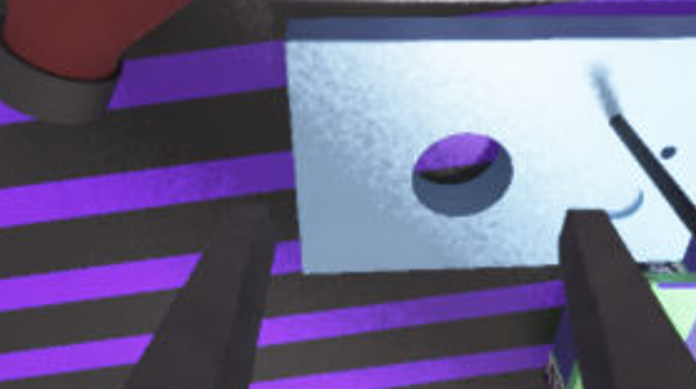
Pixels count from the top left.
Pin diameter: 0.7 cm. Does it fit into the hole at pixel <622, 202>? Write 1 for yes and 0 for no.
1
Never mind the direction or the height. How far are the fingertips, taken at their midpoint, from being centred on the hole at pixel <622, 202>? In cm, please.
10.8 cm
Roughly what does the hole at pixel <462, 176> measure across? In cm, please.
3.4 cm
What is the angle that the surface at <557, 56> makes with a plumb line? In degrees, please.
90°
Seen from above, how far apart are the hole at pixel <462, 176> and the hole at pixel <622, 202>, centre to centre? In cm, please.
5.8 cm
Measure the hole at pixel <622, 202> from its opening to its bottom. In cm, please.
0.3 cm
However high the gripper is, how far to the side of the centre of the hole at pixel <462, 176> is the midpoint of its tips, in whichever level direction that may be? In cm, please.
6.1 cm
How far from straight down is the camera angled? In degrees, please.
36°
